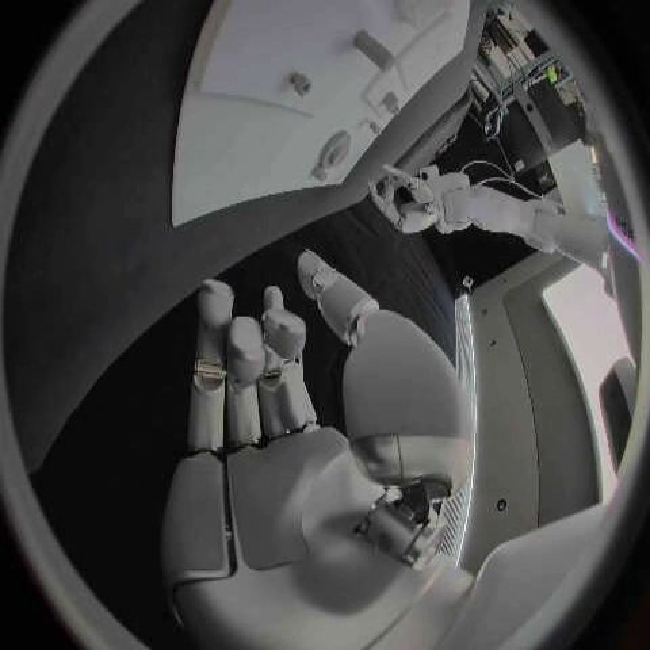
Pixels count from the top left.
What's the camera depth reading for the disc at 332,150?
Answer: approx. 229 millimeters
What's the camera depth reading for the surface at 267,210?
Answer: approx. 277 millimeters
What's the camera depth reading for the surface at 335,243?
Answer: approx. 1107 millimeters
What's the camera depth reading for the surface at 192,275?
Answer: approx. 231 millimeters
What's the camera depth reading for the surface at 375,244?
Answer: approx. 1408 millimeters
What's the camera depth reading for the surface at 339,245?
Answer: approx. 1125 millimeters
